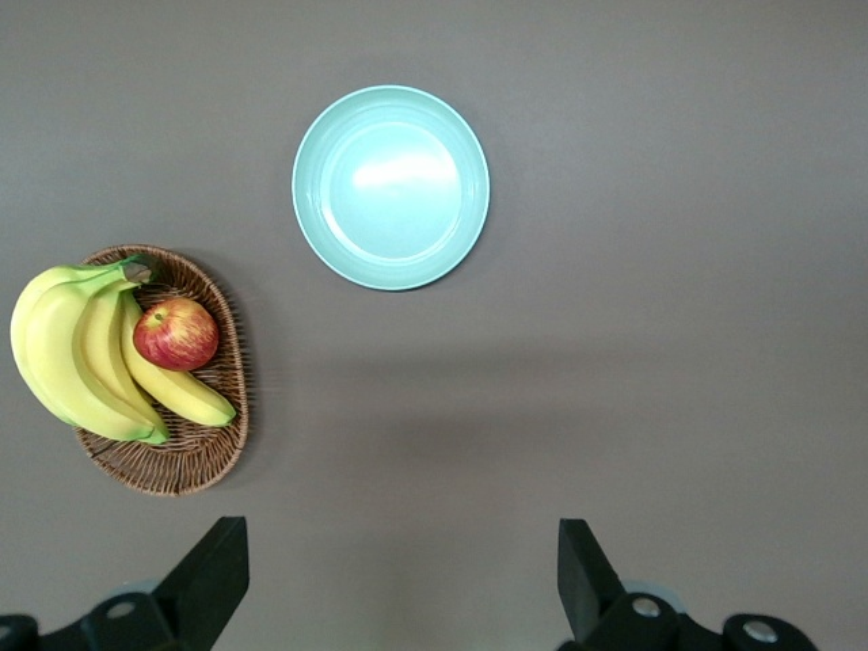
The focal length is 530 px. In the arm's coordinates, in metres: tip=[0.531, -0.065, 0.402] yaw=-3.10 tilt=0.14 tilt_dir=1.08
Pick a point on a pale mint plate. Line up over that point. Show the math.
Pale mint plate: pixel (389, 172)
Where the gripper would land: (454, 311)
Offset right in the picture ≈ -0.064 m
Offset up in the picture ≈ 0.145 m
Picture right, in the arm's axes = (cos(yaw), sin(yaw)) = (cos(-3.10), sin(-3.10)) = (-0.999, -0.042)
Picture up, in the arm's axes = (-sin(yaw), cos(yaw)) = (0.042, -0.999)
Move = offset right · picture right + offset up · picture up = -0.064 · (-0.999, -0.042) + 0.145 · (0.042, -0.999) = (0.070, -0.142) m
New position = tip + move = (0.531, -0.065) + (0.070, -0.142) = (0.601, -0.207) m
Length of the move = √(0.070² + (-0.142)²) = 0.158 m
Lined up before the move (within 0.02 m)? 0.158 ≥ 0.02, so no
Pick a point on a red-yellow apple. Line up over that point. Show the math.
Red-yellow apple: pixel (176, 335)
Where the gripper would land: (454, 311)
Offset right in the picture ≈ -0.273 m
Offset up in the picture ≈ -0.010 m
Picture right, in the arm's axes = (cos(yaw), sin(yaw)) = (cos(-3.10), sin(-3.10)) = (-0.999, -0.042)
Picture up, in the arm's axes = (-sin(yaw), cos(yaw)) = (0.042, -0.999)
Move = offset right · picture right + offset up · picture up = -0.273 · (-0.999, -0.042) + (-0.010) · (0.042, -0.999) = (0.272, 0.021) m
New position = tip + move = (0.531, -0.065) + (0.272, 0.021) = (0.803, -0.044) m
Length of the move = √(0.272² + 0.021²) = 0.273 m
Lined up before the move (within 0.02 m)? 0.273 ≥ 0.02, so no
